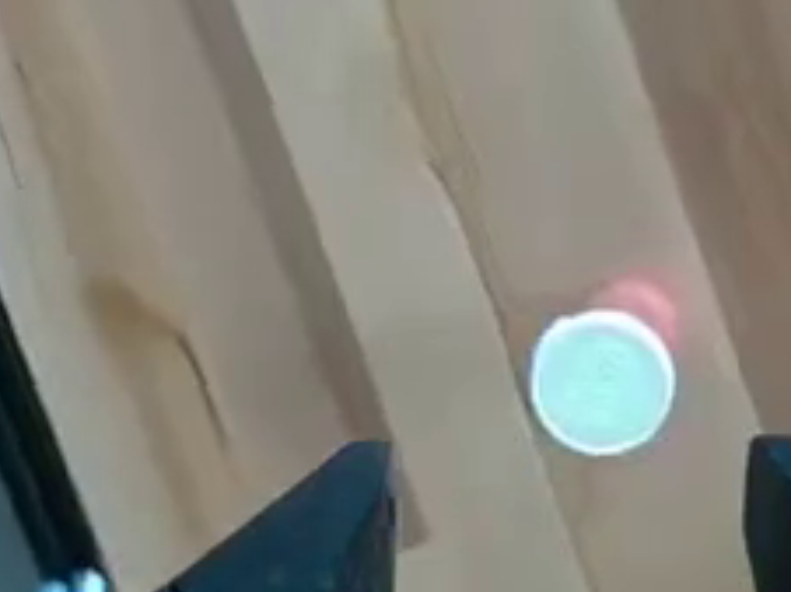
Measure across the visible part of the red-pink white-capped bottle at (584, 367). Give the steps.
True size ~ 2.8 cm
Edge pixels: (526, 367), (677, 367)
Size in pixels = 677 - 526 = 151 px
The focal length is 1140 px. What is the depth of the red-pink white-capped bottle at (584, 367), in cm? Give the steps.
Depth = focal length * true size / size in pixels = 1140 * 2.8 / 151 = 21.1 cm
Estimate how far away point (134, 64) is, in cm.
29.5
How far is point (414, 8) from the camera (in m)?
0.276
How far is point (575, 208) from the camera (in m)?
0.277
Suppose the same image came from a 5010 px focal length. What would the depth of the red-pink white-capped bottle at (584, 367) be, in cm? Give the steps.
Depth = focal length * true size / size in pixels = 5010 * 2.8 / 151 = 92.9 cm
